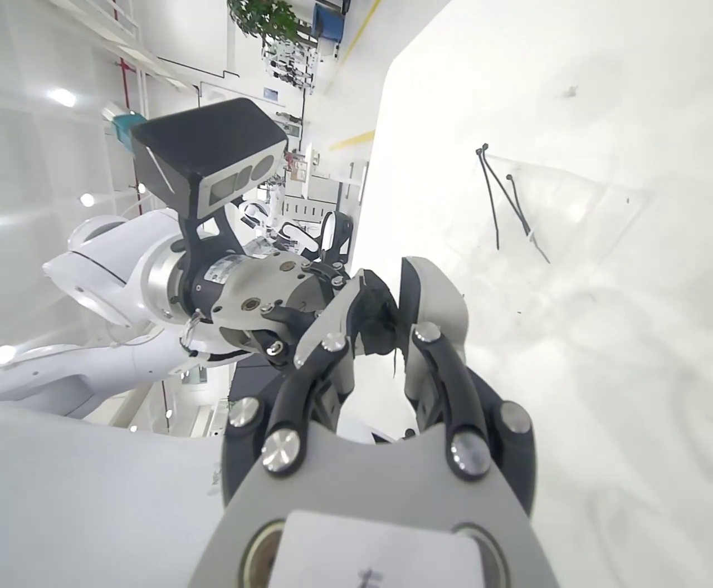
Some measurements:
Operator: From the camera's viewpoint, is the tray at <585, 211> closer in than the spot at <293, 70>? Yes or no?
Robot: yes
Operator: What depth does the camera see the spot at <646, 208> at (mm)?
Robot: about 153 millimetres
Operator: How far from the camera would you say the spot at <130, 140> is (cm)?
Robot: about 9.8 centimetres
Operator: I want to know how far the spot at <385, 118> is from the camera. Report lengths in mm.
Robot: about 578 millimetres
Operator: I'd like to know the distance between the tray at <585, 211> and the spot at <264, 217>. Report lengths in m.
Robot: about 3.064 metres
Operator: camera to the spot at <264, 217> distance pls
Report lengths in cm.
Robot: about 281.6 centimetres
